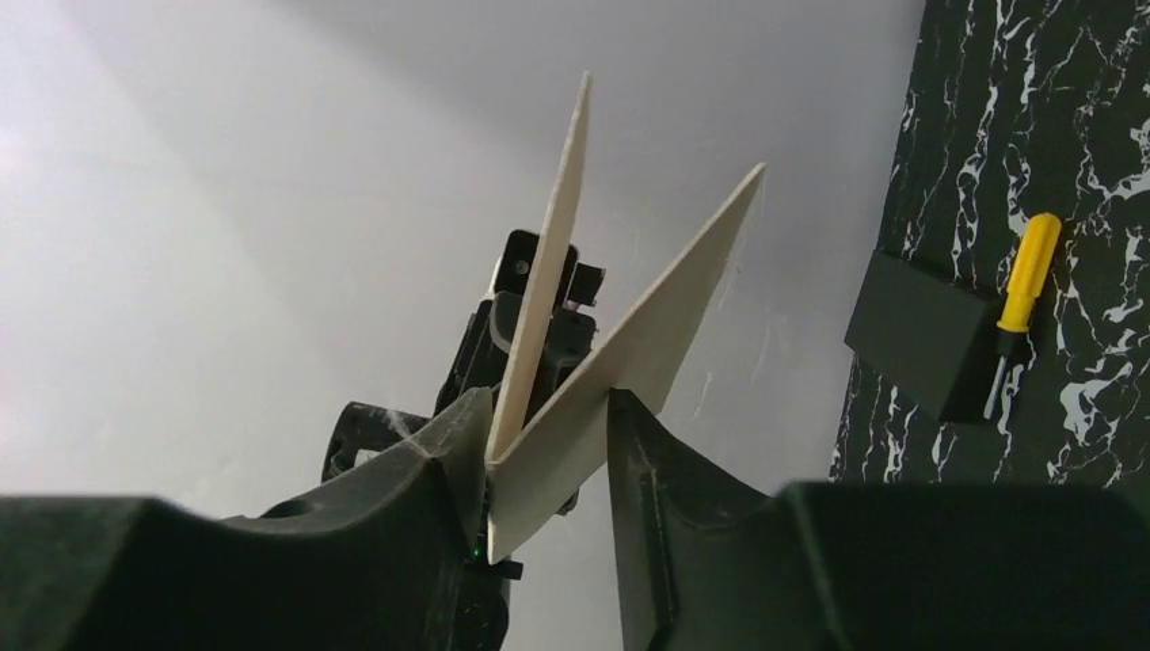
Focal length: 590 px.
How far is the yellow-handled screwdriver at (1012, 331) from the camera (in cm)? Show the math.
Real size ~ 14.9 cm
Opposite edges: (987, 418), (1047, 213)
Size in the image = sqrt((1047 - 987)**2 + (418 - 213)**2) = 214 px
Depth = focal length * real size / size in the image = 590 * 14.9 / 214 = 41.1 cm
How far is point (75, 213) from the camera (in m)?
0.594
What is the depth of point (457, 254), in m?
0.626
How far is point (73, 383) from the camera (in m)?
0.625
